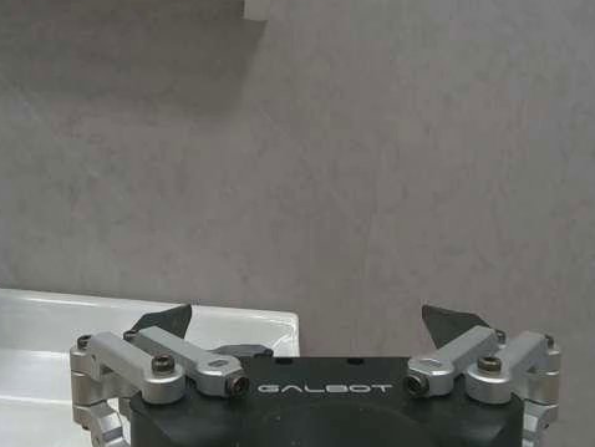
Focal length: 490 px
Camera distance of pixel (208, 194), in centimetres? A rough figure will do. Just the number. 61
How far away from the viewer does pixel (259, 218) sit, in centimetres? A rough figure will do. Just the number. 62
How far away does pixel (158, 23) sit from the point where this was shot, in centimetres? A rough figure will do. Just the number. 55
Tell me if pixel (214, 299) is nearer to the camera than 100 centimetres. Yes
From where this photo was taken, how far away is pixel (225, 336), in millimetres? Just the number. 604
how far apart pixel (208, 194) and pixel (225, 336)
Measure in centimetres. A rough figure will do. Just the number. 18
